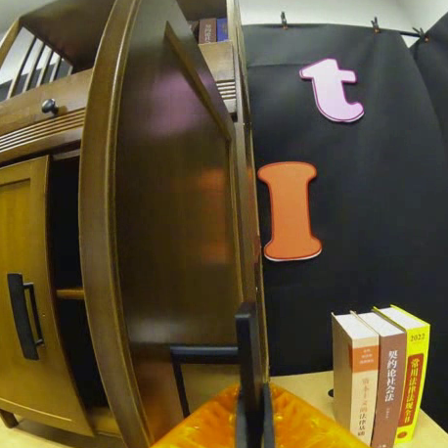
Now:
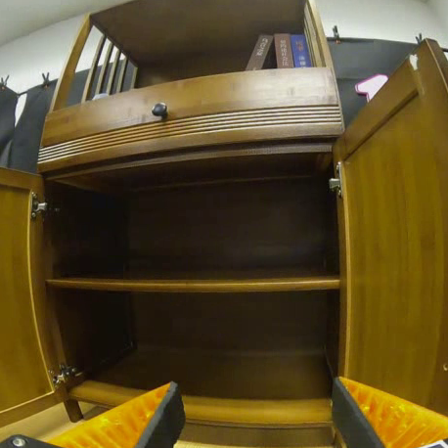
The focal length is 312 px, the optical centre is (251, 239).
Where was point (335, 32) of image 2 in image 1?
[282, 18]
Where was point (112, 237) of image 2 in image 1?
hidden
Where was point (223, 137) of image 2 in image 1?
hidden
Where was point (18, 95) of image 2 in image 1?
out of view
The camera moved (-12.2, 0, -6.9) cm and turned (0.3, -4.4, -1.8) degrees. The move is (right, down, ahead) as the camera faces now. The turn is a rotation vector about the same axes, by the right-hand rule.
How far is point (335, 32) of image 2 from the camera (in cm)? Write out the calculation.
Match in image 1: (282, 18)
Lens distortion: too large to triangulate
Depth ≈ 100.4 cm
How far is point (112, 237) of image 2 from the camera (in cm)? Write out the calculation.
Match in image 1: hidden, so can't triangulate
Depth ≈ 74.9 cm
